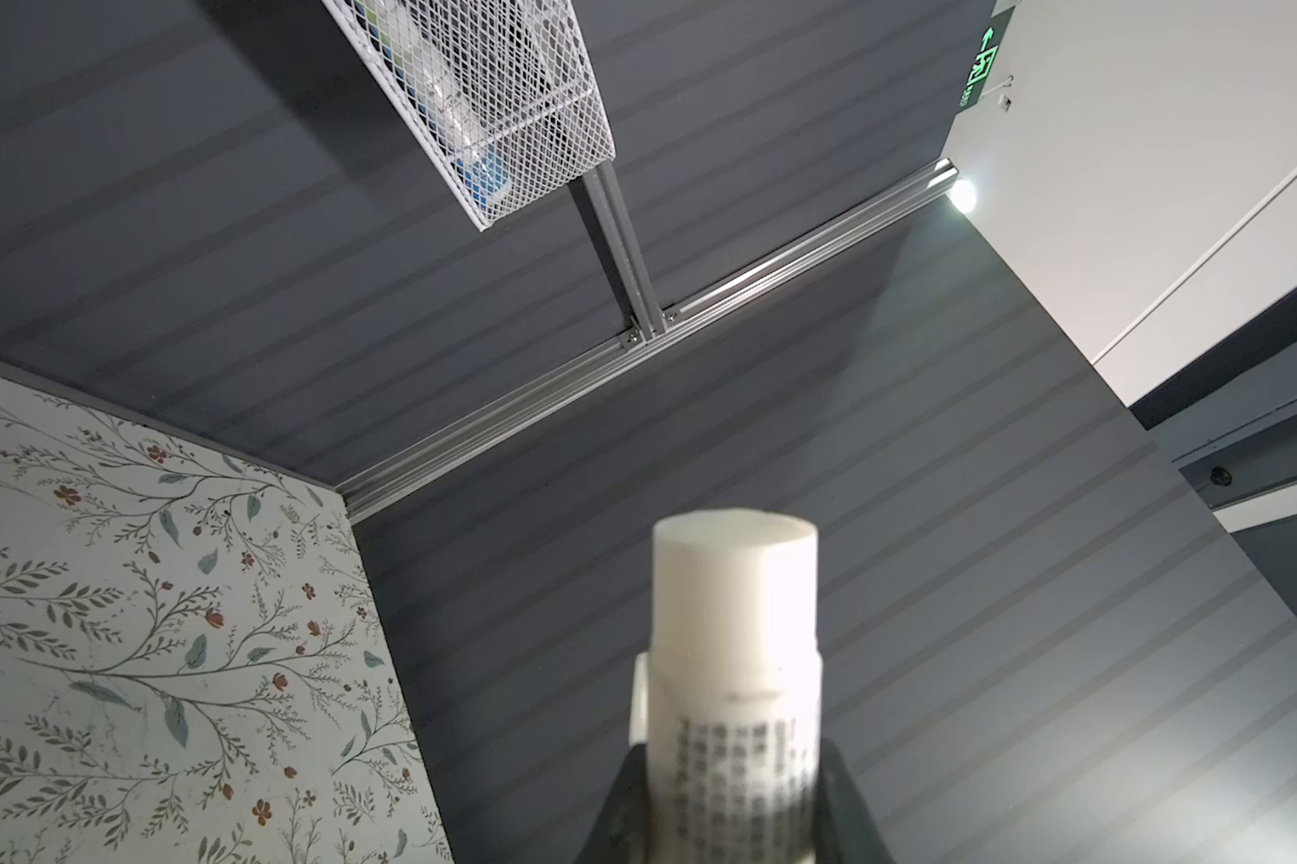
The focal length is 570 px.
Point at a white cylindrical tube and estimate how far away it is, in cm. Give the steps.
Pixel: (731, 633)
Endpoints: (648, 733), (818, 733)
Size in pixels = 818 - 648 = 170 px
True size ~ 2.3 cm
Depth = focal length * true size / size in pixels = 570 * 2.3 / 170 = 7.7 cm
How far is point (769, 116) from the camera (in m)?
0.60
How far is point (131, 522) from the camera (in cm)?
44.2
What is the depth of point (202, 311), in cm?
47.8
